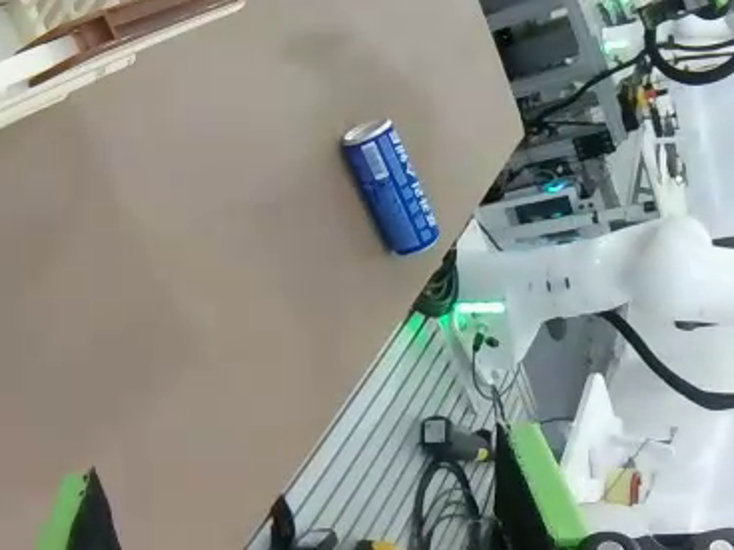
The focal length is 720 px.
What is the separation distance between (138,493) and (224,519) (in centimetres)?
8.3

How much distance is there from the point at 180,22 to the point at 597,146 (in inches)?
114.55

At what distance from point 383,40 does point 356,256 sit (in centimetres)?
27.6

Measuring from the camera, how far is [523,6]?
9.321 feet

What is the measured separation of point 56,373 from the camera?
1.357ft

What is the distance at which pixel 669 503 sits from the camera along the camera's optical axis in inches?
49.41

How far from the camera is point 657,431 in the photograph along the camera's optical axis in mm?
1621

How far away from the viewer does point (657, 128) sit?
9.570 ft

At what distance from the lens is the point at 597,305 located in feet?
3.419

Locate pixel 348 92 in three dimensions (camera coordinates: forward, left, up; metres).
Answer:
(0.729, 0.018, 0.188)

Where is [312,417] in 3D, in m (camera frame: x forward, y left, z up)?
(0.612, 0.046, -0.123)

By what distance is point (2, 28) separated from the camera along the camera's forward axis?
0.390m

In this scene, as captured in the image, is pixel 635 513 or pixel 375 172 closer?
pixel 375 172

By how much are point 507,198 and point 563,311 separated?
237.6cm

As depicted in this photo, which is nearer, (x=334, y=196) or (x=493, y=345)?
(x=334, y=196)

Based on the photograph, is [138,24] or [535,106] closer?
[138,24]

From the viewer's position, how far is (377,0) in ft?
2.651
